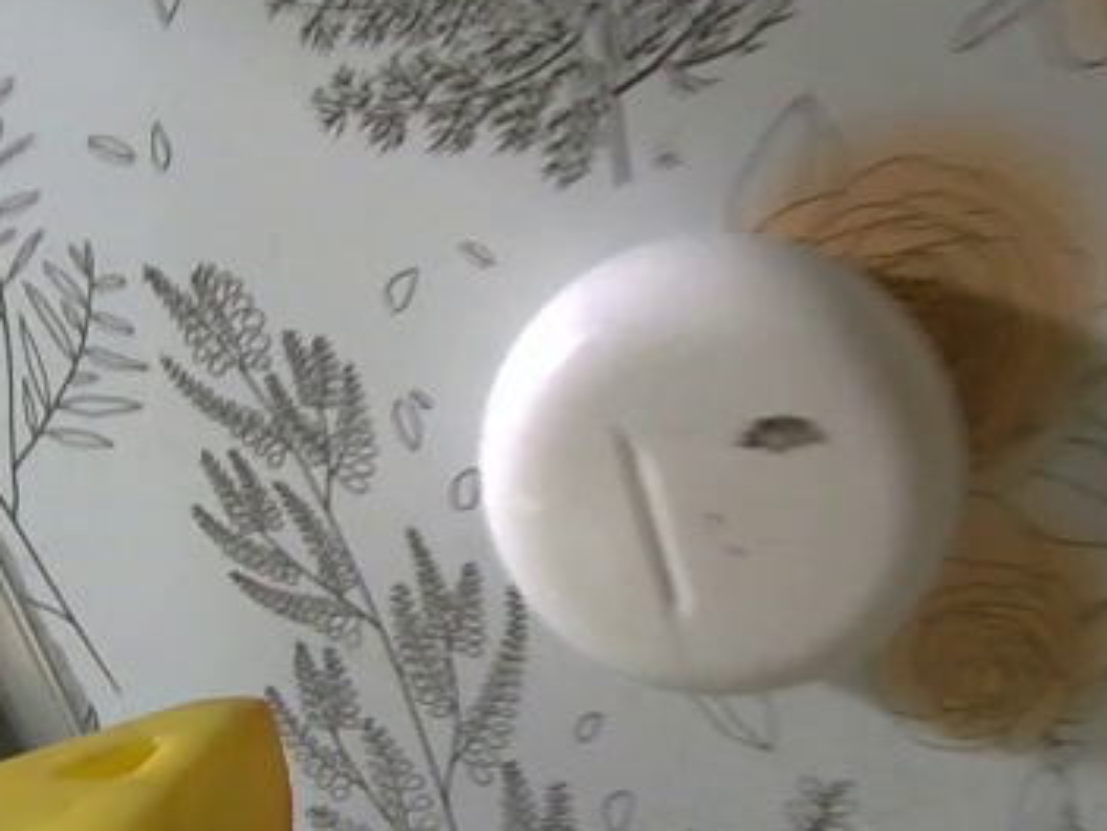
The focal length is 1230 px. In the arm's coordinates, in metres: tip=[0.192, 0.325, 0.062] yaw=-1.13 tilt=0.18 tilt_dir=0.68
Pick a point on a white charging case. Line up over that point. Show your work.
White charging case: pixel (718, 457)
Going straight down, the gripper lands at: (723, 574)
Error right in the picture ≈ -0.001 m
Error up in the picture ≈ 0.013 m
Picture right, in the arm's axes = (cos(yaw), sin(yaw)) = (cos(-1.13), sin(-1.13)) = (0.427, -0.904)
Picture up, in the arm's axes = (-sin(yaw), cos(yaw)) = (0.904, 0.427)
Move = error right × picture right + error up × picture up = -0.001 × (0.427, -0.904) + 0.013 × (0.904, 0.427) = (0.011, 0.006) m
Target = tip + move = (0.192, 0.325) + (0.011, 0.006) = (0.203, 0.331) m
Length of the move = √(0.011² + 0.006²) = 0.013 m
Lined up already (within 0.02 m)? 0.013 < 0.02, so yes
